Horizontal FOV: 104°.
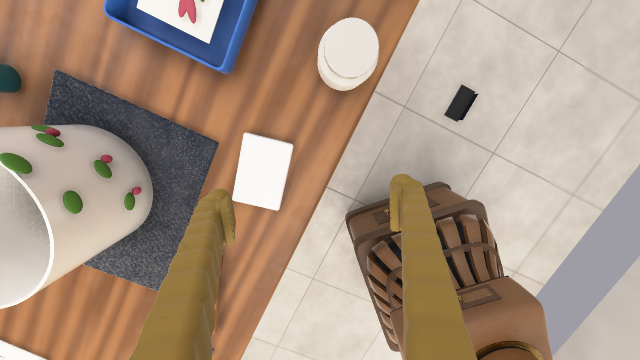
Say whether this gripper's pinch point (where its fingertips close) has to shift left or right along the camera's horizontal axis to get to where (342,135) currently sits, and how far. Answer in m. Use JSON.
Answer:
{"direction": "right", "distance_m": 0.048}

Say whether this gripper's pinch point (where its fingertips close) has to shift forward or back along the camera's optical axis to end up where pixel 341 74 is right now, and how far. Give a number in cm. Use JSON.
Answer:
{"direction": "forward", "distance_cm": 9.6}

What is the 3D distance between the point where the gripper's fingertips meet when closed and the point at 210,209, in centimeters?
8.7

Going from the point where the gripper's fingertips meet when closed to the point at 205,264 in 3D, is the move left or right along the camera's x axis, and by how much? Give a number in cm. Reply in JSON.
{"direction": "left", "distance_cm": 4.8}

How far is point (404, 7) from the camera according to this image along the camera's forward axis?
0.40 meters

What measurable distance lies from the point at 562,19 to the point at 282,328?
203.0 centimetres

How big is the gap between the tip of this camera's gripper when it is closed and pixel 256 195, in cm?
25.3

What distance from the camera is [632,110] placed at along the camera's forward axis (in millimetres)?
1177

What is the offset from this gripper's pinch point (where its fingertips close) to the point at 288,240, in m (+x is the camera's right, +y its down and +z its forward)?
(-0.055, 0.100, 0.263)

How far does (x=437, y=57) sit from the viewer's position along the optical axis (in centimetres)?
110.4

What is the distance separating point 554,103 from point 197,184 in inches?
60.45

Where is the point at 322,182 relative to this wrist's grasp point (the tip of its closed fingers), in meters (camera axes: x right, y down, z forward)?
(0.012, -0.015, 0.235)

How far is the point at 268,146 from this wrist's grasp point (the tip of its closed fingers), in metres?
0.24

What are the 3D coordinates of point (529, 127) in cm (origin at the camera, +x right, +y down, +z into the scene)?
(99.5, -24.9, 118.7)

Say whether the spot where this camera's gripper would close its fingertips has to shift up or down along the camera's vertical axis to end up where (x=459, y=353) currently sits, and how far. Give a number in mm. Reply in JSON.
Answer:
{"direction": "down", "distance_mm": 26}

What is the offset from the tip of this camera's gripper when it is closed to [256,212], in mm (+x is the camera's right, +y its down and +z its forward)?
(-114, 42, 247)

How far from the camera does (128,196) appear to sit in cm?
39.1

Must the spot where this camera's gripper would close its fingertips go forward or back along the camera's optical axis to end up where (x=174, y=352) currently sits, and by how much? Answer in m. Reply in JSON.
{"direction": "back", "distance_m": 0.160}

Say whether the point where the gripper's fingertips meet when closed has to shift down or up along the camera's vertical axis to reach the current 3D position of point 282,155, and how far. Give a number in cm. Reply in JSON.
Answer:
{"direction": "up", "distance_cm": 6.4}

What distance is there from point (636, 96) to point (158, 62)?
1902 millimetres
